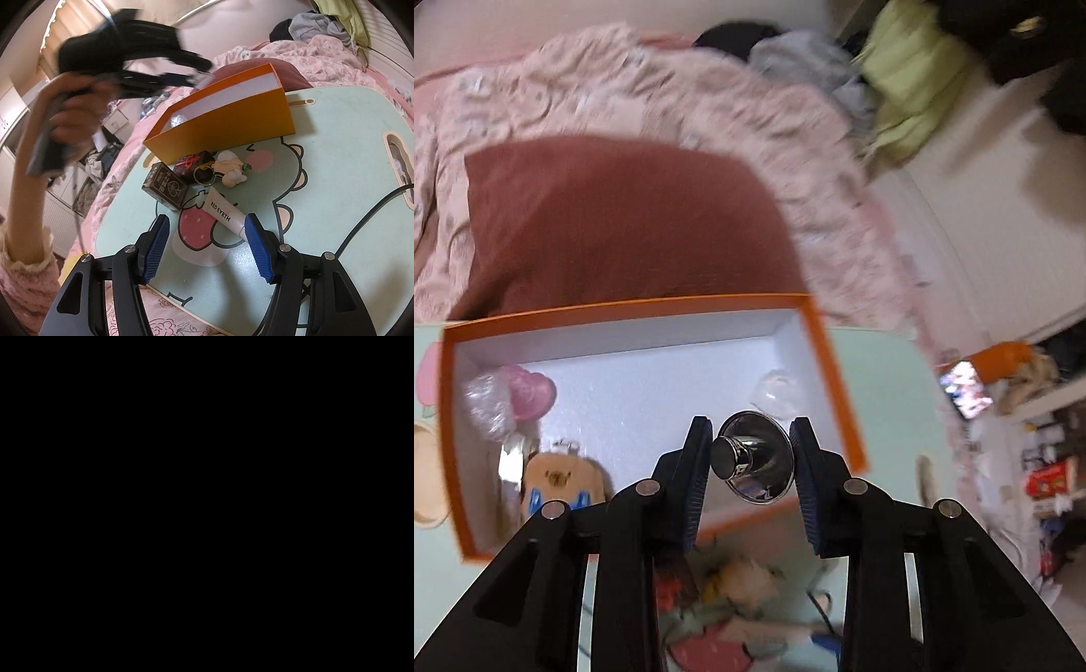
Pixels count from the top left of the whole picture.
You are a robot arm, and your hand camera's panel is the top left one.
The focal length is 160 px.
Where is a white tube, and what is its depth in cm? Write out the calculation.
Position in the image: (224, 214)
Edge pixels: (221, 223), (234, 206)
Size in the image = sqrt((234 - 221)^2 + (223 - 206)^2) = 21 px
Physical size ≈ 2.1 cm
Depth = focal length * physical size / size in the image = 160 * 2.1 / 21 = 16.0 cm
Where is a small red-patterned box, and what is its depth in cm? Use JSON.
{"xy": [193, 163], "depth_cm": 20.6}
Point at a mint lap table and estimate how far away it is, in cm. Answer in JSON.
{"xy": [336, 181], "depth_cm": 11.4}
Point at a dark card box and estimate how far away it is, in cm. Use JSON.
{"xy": [164, 188], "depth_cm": 19.2}
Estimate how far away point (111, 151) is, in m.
1.57
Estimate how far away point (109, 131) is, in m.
1.49
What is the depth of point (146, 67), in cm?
122.3
